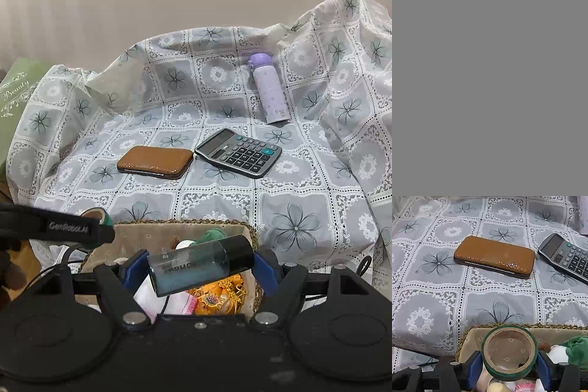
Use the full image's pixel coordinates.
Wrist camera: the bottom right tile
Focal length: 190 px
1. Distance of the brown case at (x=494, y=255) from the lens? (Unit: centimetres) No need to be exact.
It's about 35 centimetres away.
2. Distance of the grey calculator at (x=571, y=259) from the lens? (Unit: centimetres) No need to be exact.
It's about 37 centimetres away.
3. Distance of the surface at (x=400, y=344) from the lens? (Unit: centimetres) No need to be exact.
It's about 28 centimetres away.
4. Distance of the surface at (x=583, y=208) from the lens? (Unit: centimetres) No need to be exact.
It's about 45 centimetres away.
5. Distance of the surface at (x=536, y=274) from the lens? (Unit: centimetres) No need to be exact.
It's about 35 centimetres away.
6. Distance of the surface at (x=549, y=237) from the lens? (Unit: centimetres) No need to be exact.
It's about 40 centimetres away.
